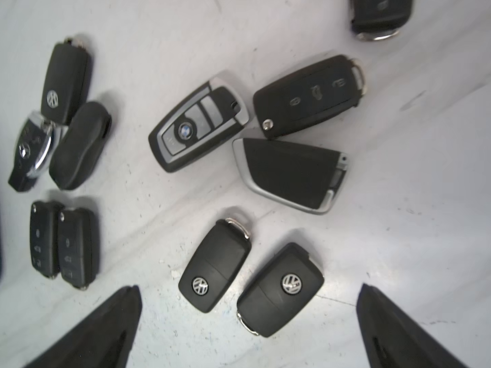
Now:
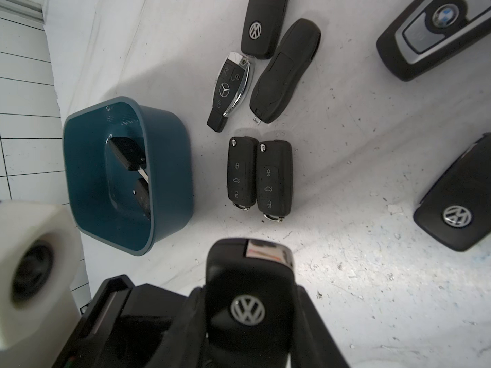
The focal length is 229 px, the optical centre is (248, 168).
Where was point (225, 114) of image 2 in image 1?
[28, 175]
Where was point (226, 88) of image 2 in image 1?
[26, 149]
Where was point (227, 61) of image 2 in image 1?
[28, 120]
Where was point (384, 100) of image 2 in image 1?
[165, 182]
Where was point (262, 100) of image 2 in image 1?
[58, 170]
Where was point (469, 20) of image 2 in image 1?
[198, 138]
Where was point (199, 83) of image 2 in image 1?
[6, 132]
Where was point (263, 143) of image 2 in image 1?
[63, 212]
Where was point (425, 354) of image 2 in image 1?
out of view
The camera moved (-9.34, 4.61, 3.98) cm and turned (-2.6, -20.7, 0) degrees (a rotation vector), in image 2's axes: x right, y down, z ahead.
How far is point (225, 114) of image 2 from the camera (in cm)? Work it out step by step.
Match in image 1: (28, 175)
Lens distortion: small
Corrected for the turn = (28, 175) rotated by (2.6, 20.7, 0) degrees = (150, 164)
Parallax in x = 150 − 225 = -75 px
Pixels from centre = 150 − 248 = -98 px
Depth = (focal length × move right − pixels from centre × move ahead) ÷ parallax = (229 × (-9.34) − (-98) × 3.98) ÷ (-75) = (-2138.86 − (-390.04)) ÷ (-75) = -1748.82 ÷ (-75) = 23.3 cm
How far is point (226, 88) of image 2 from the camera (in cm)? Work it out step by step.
Match in image 1: (26, 149)
Lens distortion: small, but non-square pixels can throw off triangulation
Depth by eye ≈ 22.5 cm
